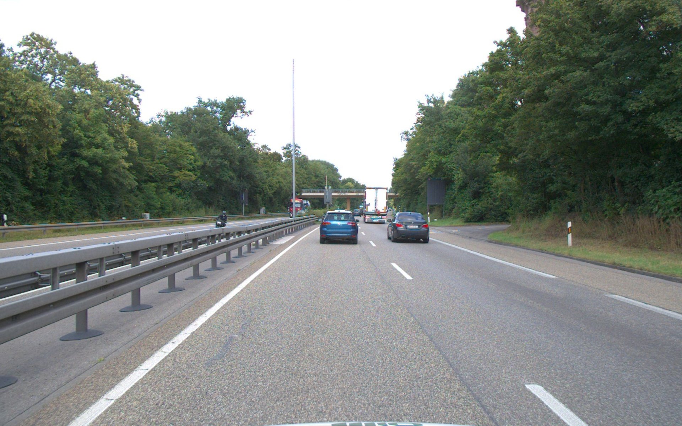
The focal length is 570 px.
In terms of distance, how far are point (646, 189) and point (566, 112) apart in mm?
5548

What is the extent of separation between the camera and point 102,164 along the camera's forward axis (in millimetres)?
43370

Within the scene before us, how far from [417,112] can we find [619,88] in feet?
165

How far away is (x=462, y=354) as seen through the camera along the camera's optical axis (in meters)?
6.27

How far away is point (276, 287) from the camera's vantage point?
11.3 meters

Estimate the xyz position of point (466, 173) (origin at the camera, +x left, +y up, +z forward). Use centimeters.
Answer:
(-1098, 320, 5267)

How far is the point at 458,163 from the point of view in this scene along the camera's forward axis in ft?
172

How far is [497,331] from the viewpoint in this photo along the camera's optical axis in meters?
7.44

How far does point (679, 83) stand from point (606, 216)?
7.67m

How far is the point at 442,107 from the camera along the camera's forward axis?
229 feet

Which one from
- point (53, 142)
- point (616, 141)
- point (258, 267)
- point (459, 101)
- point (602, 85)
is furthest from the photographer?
point (459, 101)

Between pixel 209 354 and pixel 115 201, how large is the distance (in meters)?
46.8

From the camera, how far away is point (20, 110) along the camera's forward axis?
32980mm

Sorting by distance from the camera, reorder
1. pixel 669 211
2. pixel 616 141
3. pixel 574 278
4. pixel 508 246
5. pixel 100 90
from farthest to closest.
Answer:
pixel 100 90 → pixel 508 246 → pixel 616 141 → pixel 669 211 → pixel 574 278

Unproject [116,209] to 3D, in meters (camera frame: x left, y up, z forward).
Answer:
(20.00, -0.02, 49.78)

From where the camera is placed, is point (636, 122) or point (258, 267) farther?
point (636, 122)

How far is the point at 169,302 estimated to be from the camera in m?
9.59

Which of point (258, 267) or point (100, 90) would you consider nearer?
point (258, 267)

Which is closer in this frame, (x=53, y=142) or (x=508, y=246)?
(x=508, y=246)

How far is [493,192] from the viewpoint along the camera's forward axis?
2010 inches

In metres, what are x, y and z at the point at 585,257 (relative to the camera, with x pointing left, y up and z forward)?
(-8.02, -1.52, 19.28)

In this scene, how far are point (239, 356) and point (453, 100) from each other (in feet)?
232

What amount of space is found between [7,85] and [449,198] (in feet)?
141
